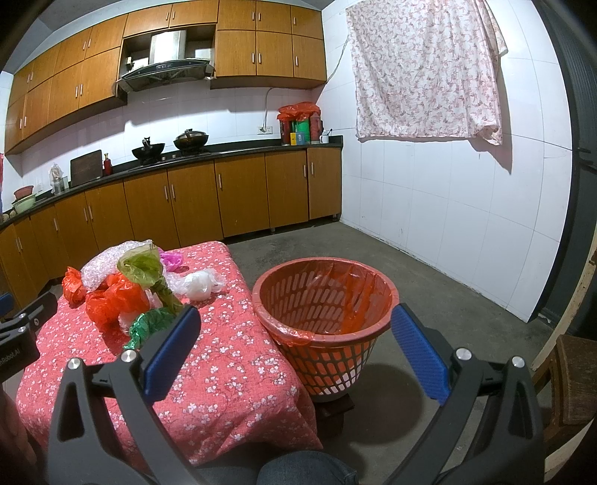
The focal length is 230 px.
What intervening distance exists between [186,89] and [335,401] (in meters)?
2.507

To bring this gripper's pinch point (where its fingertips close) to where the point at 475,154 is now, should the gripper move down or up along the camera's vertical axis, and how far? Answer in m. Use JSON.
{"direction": "up", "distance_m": 0.512}

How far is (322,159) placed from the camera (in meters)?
1.937

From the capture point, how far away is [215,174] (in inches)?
63.73

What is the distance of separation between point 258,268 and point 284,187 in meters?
0.766

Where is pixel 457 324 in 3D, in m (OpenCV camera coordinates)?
(0.763, 0.388, 0.847)

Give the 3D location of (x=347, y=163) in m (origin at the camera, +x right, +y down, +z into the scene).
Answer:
(0.455, -0.721, 1.948)

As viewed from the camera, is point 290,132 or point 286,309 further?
point 290,132

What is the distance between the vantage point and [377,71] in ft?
4.154

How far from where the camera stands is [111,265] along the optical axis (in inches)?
12.27

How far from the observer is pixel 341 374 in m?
0.364

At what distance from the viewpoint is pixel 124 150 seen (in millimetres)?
1590

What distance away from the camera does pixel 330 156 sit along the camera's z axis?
1958 millimetres

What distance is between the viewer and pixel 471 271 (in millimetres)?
1059

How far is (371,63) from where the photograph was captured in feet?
4.185

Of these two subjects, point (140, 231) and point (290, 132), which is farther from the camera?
point (290, 132)

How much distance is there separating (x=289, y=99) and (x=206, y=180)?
1.335 meters

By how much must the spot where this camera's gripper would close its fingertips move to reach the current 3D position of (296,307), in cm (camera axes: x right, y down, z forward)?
(-0.5, 12.1, 41.6)

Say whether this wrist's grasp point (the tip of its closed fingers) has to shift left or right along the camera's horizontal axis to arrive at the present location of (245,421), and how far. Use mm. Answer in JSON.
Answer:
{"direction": "left", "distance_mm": 60}

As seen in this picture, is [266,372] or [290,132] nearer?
[266,372]

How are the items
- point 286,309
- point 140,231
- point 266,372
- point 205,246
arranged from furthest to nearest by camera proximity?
point 140,231
point 205,246
point 286,309
point 266,372

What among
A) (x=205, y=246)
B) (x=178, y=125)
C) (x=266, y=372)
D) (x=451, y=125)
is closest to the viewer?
(x=266, y=372)

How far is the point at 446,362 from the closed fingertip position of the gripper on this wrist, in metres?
0.086

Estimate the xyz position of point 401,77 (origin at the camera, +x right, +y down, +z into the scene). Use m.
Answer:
(0.697, -1.109, 1.115)

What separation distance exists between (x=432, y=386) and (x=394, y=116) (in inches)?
66.21

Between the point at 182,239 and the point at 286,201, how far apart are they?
93.3cm

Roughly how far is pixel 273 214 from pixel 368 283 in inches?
60.55
